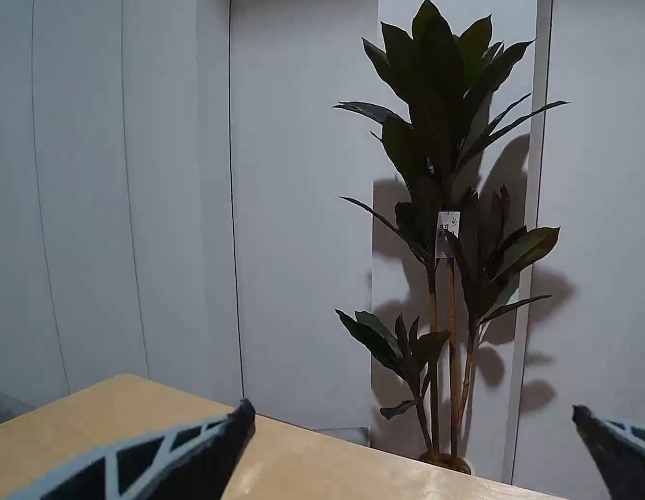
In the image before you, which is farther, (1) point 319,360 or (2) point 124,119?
(2) point 124,119

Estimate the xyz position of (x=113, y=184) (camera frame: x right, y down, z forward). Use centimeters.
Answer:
(-90.1, -28.5, 215.2)

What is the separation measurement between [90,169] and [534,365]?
190.4cm

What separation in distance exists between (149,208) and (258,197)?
0.483 meters

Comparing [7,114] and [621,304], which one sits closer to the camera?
[621,304]

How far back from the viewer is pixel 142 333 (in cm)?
234.2

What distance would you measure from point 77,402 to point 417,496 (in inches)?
24.37

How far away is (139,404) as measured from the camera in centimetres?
83.0

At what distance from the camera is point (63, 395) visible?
2015mm

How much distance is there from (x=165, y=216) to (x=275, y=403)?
0.965 m

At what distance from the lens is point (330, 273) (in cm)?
192.8

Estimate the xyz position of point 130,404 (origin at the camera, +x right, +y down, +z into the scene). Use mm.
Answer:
(-334, 260, 833)

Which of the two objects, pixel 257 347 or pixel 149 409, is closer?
pixel 149 409

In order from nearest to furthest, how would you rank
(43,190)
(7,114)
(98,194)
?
(7,114)
(43,190)
(98,194)

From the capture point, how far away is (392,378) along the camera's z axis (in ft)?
5.358

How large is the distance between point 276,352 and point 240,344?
0.696 feet

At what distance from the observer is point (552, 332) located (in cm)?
145.3

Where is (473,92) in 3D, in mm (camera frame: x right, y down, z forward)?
(346, -379, 1091)

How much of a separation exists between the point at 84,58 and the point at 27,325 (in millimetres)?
1065

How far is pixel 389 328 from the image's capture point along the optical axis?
1586 mm

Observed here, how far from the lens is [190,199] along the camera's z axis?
2.036m

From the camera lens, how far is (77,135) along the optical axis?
6.543ft

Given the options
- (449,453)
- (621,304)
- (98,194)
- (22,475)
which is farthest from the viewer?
(98,194)
